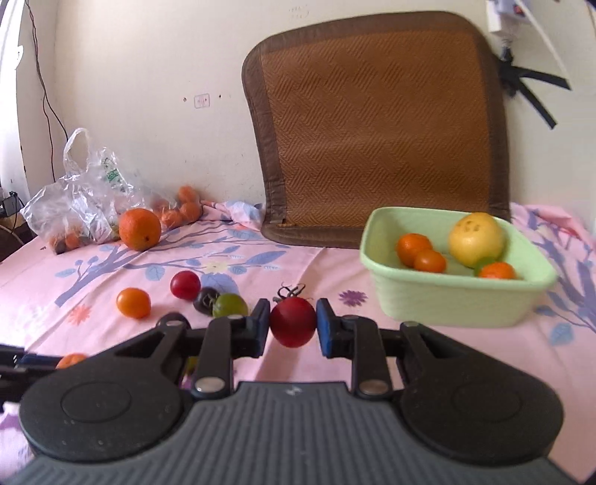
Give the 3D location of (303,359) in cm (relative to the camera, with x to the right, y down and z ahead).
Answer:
(0.8, 8.3, 18.0)

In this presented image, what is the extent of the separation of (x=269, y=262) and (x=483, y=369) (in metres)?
0.27

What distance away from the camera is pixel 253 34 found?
1.168 ft

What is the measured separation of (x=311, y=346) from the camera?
0.19m

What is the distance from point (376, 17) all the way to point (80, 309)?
1.727ft

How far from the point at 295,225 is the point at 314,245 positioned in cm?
6.3

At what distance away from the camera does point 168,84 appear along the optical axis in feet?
1.42

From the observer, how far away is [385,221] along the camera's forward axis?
0.31 m

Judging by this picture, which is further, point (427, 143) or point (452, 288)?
point (427, 143)

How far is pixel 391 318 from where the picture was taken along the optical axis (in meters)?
0.21

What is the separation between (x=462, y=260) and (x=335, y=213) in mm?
208

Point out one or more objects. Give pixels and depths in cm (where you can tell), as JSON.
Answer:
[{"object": "yellow fruit", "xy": [476, 238], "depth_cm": 23.5}, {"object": "green basin", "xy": [447, 298], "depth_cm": 17.1}, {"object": "brown woven mat", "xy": [376, 123], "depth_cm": 35.1}, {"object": "clear plastic bag", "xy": [86, 202]}, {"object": "red tomato", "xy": [293, 321], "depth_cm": 12.5}]

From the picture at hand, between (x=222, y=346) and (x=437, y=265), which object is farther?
(x=437, y=265)

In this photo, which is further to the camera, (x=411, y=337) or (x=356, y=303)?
(x=356, y=303)

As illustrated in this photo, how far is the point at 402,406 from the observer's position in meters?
0.05

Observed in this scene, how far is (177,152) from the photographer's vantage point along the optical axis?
0.49m

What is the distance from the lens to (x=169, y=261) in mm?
333

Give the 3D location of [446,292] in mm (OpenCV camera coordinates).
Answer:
(108, 37, 168)
